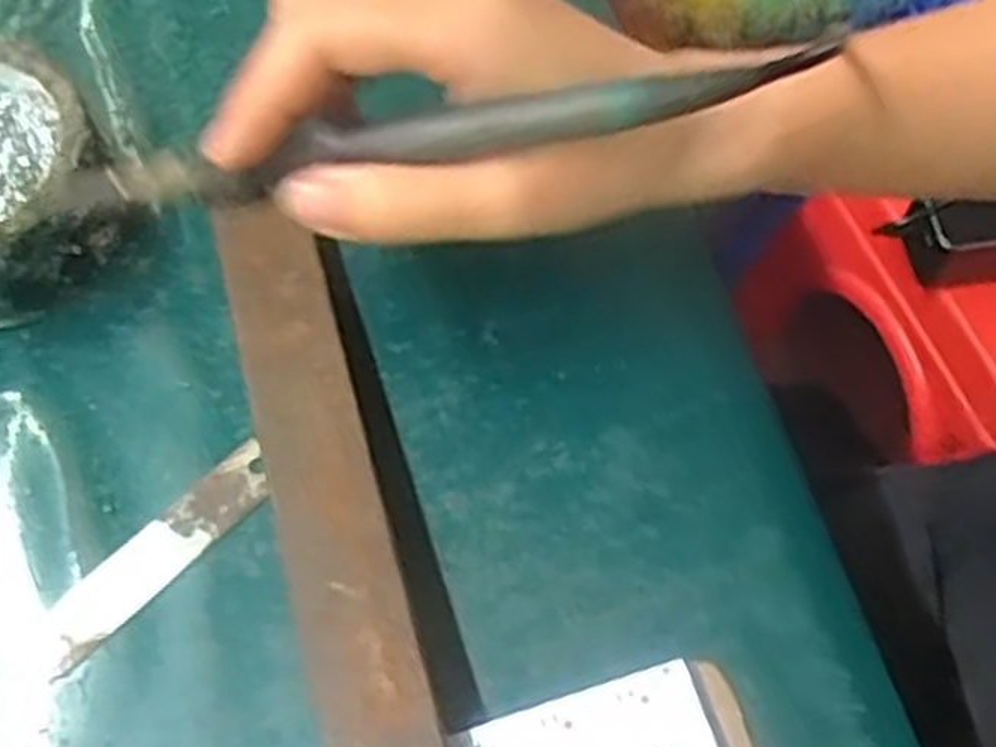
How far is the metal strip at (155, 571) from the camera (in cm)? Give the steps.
Endpoints: (49, 649), (262, 460)
True size ≈ 8.2 cm
Size in the image = √((262 - 49)² + (649 - 460)²) = 285 px
Focal length ≈ 1170 px
Distance from the camera = focal length · true size / size in the image = 1170 · 8.2 / 285 = 33.7 cm
